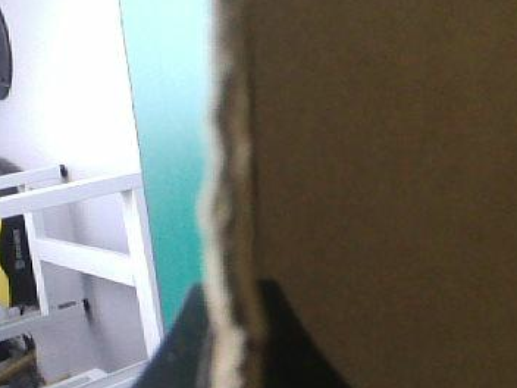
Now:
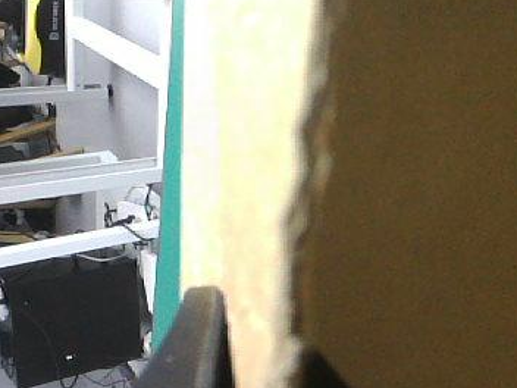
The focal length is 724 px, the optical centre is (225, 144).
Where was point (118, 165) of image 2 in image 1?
[109, 378]
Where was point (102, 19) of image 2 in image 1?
[65, 234]
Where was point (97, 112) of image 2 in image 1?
[77, 330]
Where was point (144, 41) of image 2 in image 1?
[111, 244]
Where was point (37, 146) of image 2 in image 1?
[19, 386]
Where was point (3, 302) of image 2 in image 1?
out of view
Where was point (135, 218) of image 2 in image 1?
out of view
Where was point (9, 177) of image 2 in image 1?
out of view
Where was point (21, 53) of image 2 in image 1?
out of view
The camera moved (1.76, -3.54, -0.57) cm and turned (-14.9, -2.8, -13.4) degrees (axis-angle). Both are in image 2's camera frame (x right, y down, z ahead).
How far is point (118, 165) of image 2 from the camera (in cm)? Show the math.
Match in image 1: (109, 378)
Lens distortion: small
With the camera's turn undone = (109, 378) rotated by (14.9, 2.8, 13.4) degrees = (122, 156)
Disparity in y = 156 - 165 = -9 px, too small to triangulate
Depth ≈ 222.3 cm
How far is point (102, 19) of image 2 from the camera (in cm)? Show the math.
Match in image 1: (65, 234)
Lens distortion: small
With the camera's turn undone = (65, 234) rotated by (14.9, 2.8, 13.4) degrees = (106, 11)
Disparity in y = 11 - 19 = -8 px, too small to triangulate
Depth ≈ 288.4 cm
